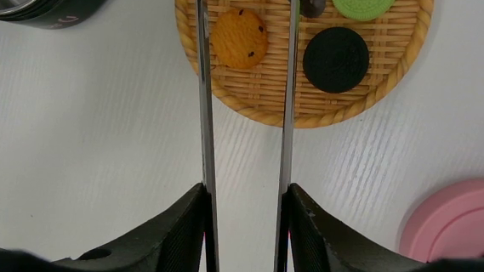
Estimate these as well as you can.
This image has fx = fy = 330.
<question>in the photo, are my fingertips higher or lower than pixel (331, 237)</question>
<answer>Higher.</answer>
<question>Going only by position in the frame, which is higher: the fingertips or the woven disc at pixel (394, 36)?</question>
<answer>The woven disc at pixel (394, 36).</answer>
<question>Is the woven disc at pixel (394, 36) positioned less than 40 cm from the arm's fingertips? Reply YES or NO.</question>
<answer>YES.</answer>
